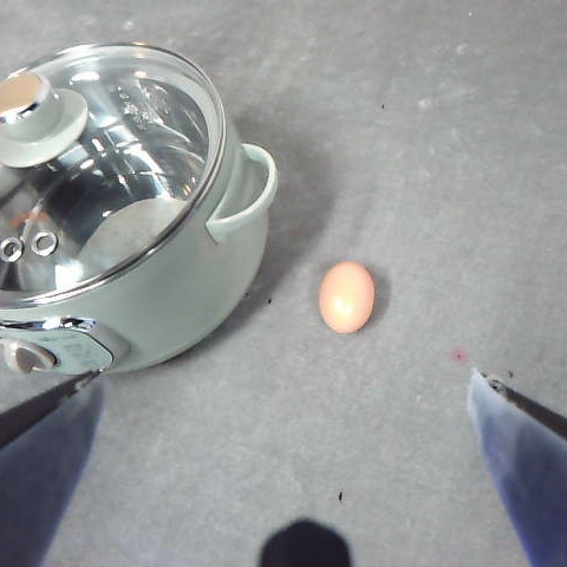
Query: Is the lid @ column 72, row 168 at a distance of less than 70 cm from the tips of the gripper fingers? Return a boolean.
Result: True
Query: Is the egg @ column 345, row 295 right of the gripper or left of it?
Result: right
Query: What direction, left or right, puts the gripper in line with the pot @ column 93, row 197?
Result: left
Query: how far ahead along the gripper direction is the pot @ column 93, row 197
Use centimetres.
Result: 36.6
